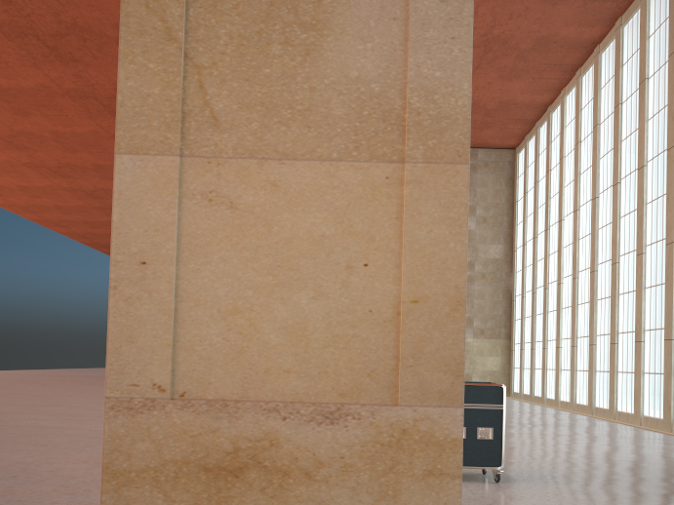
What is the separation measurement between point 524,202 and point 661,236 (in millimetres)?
25884

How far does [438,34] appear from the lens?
7.56 metres

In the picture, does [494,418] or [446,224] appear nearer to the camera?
[446,224]

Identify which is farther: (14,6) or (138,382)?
(14,6)

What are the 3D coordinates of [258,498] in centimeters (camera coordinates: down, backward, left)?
(206, -708, 65)

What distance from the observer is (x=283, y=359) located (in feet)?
23.8

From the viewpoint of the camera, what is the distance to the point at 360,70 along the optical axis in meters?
7.56

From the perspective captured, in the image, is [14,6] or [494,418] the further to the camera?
[14,6]

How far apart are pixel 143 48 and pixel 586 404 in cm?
3756

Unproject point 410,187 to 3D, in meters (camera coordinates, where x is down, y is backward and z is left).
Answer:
(-0.55, -7.40, -0.62)

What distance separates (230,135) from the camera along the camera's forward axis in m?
7.51

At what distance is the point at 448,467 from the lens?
280 inches

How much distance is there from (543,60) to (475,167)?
1812 centimetres

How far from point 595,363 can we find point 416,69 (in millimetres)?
35242

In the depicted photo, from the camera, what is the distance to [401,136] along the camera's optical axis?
7486 mm

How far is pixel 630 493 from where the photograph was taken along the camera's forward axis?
12.3 m

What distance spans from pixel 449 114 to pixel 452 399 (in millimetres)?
2422

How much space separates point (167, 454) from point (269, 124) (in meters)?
2.94

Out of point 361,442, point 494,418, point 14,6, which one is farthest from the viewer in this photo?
point 14,6

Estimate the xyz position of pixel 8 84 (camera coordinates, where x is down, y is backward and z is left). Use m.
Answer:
(-9.71, -51.44, 19.09)

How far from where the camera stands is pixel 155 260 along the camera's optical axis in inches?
289

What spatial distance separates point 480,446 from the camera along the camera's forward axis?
1313 centimetres

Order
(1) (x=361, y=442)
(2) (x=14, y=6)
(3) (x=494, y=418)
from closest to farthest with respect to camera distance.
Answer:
(1) (x=361, y=442), (3) (x=494, y=418), (2) (x=14, y=6)
